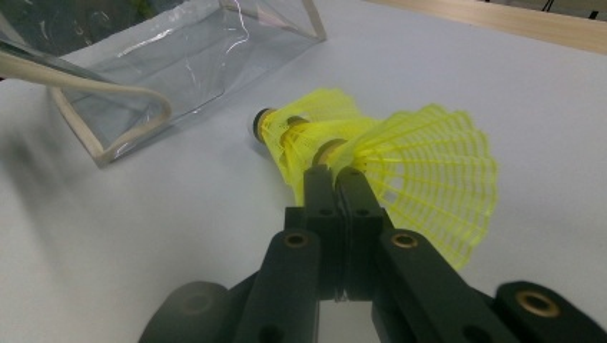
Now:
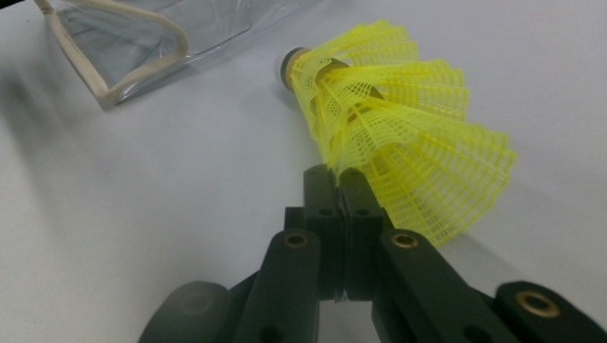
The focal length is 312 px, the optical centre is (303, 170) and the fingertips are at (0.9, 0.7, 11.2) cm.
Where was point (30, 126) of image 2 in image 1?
[34, 184]
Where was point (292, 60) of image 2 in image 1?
[262, 118]
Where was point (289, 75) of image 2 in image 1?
[261, 130]
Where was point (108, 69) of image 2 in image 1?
[103, 131]
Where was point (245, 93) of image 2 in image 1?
[222, 147]
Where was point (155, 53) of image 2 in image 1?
[144, 116]
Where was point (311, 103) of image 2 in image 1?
[282, 153]
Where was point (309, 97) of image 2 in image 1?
[280, 148]
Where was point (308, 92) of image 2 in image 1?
[278, 144]
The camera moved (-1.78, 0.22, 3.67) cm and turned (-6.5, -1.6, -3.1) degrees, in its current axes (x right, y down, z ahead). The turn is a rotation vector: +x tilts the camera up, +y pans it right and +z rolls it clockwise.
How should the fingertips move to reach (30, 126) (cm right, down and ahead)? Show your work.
Same point in image 1: (34, 184)
Lens distortion: small
Without the rotation = (34, 184) rotated by (6.5, 1.6, 3.1) degrees = (48, 135)
Shift in x = 48 − 30 = 18 px
Pixels from centre = 48 − 303 = -255 px
Depth = (focal length × move right − pixels from centre × move ahead) / shift = (312 × (-1.78) − (-255) × 3.67) / 18 = (-555.36 − (-935.85)) / 18 = 380.49 / 18 = 21.1 cm
Right of the camera ≈ -18.6 cm
Down from the camera ≈ -3.1 cm
From the fingertips = (right, down, depth) − fingertips = (-18.6, -3.1, 21.1) − (0.9, 0.7, 11.2) = (-19.5, -3.8, 9.9) cm
Is that point where the fingertips would close? no
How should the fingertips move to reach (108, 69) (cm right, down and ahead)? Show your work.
Same point in image 1: (103, 131)
Lens distortion: small
Without the rotation = (103, 131) rotated by (6.5, 1.6, 3.1) degrees = (114, 85)
Shift in y = 85 − 69 = 16 px
Pixels from centre = 85 − 170 = -85 px
Depth = (focal length × move down − pixels from centre × move ahead) / shift = (312 × 0.22 − (-85) × 3.67) / 16 = (68.64 − (-311.95)) / 16 = 380.59 / 16 = 23.8 cm
Right of the camera ≈ -15.0 cm
Down from the camera ≈ -7.9 cm
From the fingertips = (right, down, depth) − fingertips = (-15.0, -7.9, 23.8) − (0.9, 0.7, 11.2) = (-15.9, -8.6, 12.6) cm
Is that point where the fingertips would close? no
